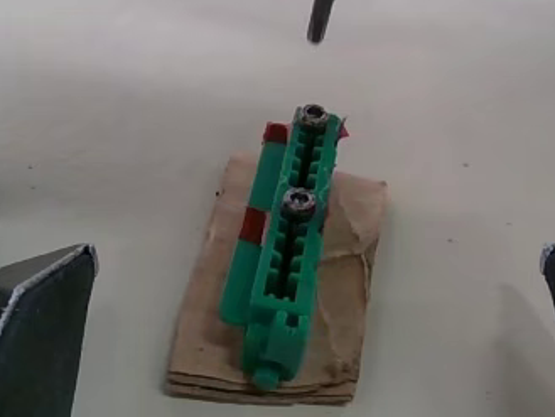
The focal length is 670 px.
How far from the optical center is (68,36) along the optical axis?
0.498 feet

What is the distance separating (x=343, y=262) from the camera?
0.354 ft

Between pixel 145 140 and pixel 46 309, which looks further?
pixel 145 140

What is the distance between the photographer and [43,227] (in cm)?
11.2

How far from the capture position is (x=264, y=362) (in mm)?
92

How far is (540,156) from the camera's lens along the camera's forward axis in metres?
0.139

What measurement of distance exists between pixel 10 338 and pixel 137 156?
2.48 inches

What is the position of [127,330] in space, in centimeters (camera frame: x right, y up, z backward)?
(-2.3, -1.8, -10.0)

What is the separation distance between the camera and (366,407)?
0.095m

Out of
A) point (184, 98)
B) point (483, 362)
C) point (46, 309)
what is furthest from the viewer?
point (184, 98)

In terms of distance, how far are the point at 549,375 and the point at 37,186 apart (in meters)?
0.091

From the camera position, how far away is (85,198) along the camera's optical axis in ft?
0.386

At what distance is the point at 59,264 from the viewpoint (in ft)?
0.280

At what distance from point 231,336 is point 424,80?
0.276 feet

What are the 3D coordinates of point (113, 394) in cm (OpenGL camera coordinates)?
(-2.3, -2.6, -9.2)

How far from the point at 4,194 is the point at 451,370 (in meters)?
0.081

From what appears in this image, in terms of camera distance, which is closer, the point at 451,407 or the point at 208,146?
the point at 451,407

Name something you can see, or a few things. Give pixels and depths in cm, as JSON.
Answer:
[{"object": "small green-and-brown block", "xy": [284, 265], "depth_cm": 9.7}]
